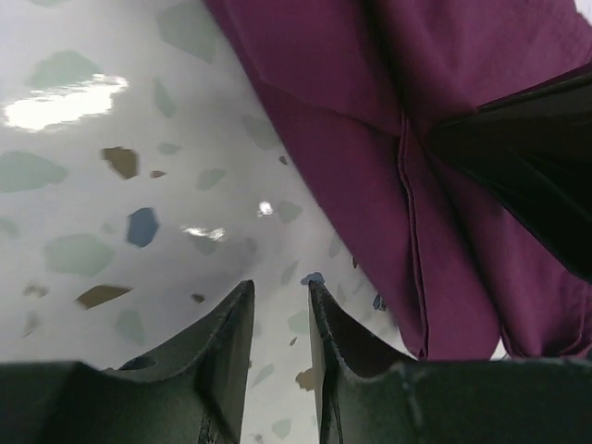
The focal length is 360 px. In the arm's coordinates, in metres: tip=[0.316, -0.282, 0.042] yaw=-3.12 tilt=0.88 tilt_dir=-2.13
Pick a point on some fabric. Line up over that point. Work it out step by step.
Fabric: at (354, 79)
Where the gripper would land: (248, 268)
Offset right in the image ≈ 0.018 m
Offset up in the image ≈ 0.080 m
Image right, in the arm's axes = (cos(yaw), sin(yaw)) = (cos(-3.12), sin(-3.12)) = (-1.000, -0.022)
Image up, in the arm's axes = (-sin(yaw), cos(yaw)) = (0.022, -1.000)
Move = offset right · image right + offset up · image up = 0.018 · (-1.000, -0.022) + 0.080 · (0.022, -1.000) = (-0.016, -0.080) m
Target = tip + move = (0.316, -0.282) + (-0.016, -0.080) = (0.300, -0.362) m
Length of the move = √((-0.016)² + (-0.080)²) = 0.082 m
Already lined up (within 0.02 m)? 0.082 ≥ 0.02, so no
